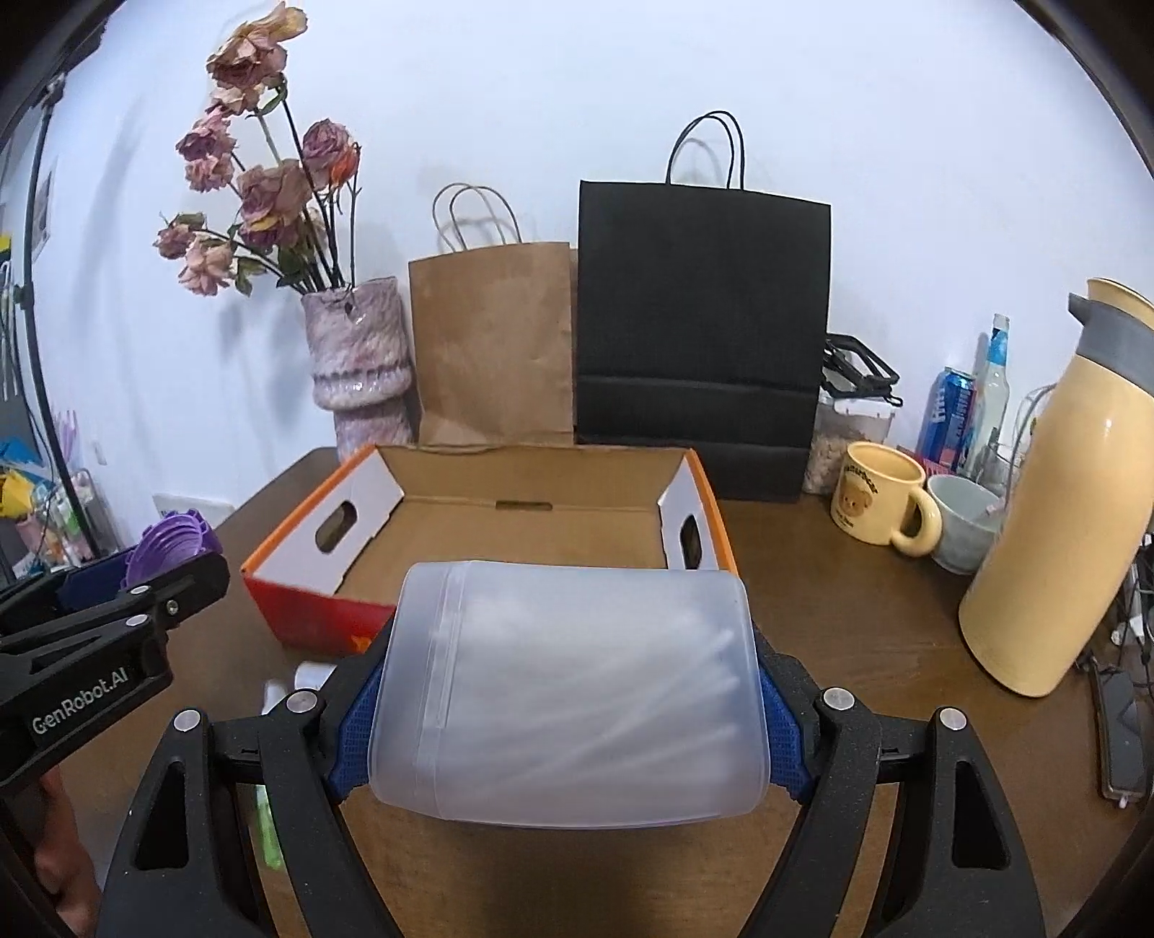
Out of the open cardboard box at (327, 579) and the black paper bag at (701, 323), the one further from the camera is the black paper bag.
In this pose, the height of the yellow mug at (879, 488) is 76mm.
